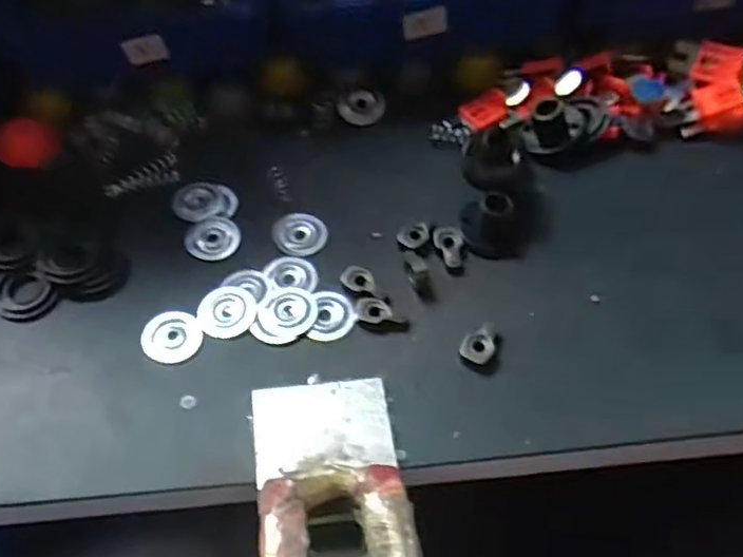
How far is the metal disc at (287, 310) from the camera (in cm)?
39.4
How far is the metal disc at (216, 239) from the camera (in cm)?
42.6
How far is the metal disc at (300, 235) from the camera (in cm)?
42.2
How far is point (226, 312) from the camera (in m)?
0.395
